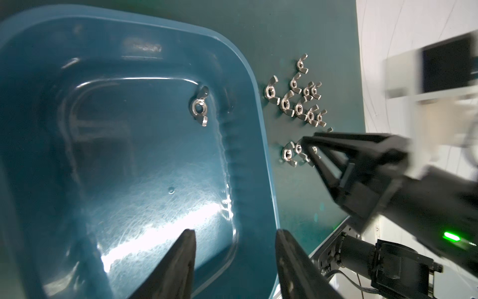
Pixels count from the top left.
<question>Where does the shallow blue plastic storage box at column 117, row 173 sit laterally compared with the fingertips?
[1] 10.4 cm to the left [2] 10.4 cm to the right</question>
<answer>1</answer>
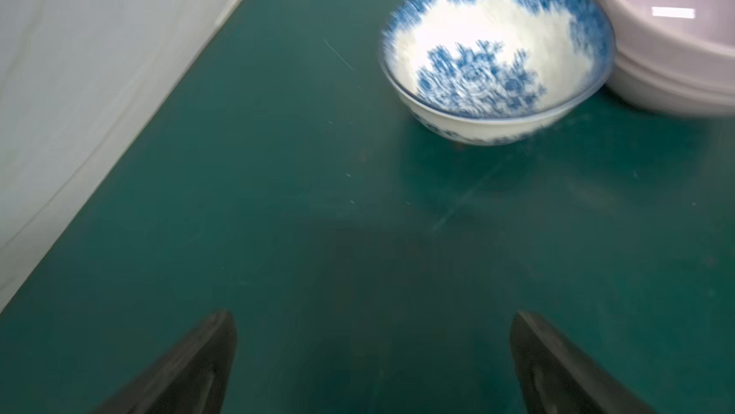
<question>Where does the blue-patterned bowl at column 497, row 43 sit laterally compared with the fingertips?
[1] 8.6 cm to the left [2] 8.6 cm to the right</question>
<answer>2</answer>
